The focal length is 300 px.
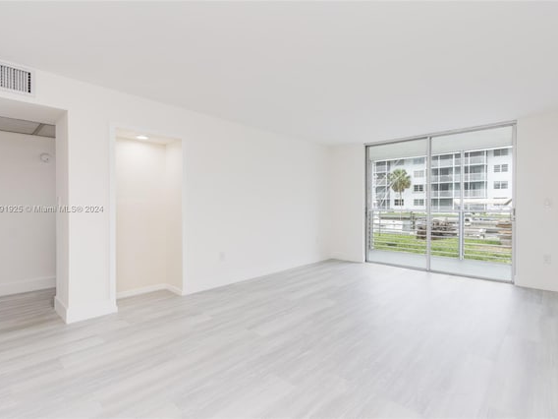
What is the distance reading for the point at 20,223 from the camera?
4.16 metres

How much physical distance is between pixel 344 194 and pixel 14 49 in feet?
16.5

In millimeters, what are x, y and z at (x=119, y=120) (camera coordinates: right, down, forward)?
(-1717, -959, 3276)

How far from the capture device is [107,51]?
7.96ft

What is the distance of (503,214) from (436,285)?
1658 millimetres

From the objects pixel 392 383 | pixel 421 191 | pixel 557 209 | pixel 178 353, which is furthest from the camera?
pixel 421 191

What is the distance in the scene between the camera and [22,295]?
12.9 feet

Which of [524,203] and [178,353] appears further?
[524,203]

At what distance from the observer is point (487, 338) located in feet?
8.05

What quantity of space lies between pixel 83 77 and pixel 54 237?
2.65 metres

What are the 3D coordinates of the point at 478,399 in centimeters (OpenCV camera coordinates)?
(118, 112, 169)

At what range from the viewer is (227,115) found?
407 centimetres

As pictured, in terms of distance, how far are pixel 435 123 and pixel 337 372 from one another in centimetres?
378

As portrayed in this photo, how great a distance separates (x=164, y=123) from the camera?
3642mm

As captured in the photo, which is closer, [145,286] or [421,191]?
[145,286]

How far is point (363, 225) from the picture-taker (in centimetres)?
573

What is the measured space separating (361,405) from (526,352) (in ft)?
5.01

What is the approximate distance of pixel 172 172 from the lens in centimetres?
397

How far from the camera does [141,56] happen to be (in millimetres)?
2493

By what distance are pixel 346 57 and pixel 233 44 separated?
35.9 inches

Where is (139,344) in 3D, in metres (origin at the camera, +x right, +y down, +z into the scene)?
(-1.15, 1.12, 2.50)

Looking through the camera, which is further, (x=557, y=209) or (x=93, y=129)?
(x=557, y=209)

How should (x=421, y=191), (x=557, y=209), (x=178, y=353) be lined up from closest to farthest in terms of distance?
1. (x=178, y=353)
2. (x=557, y=209)
3. (x=421, y=191)
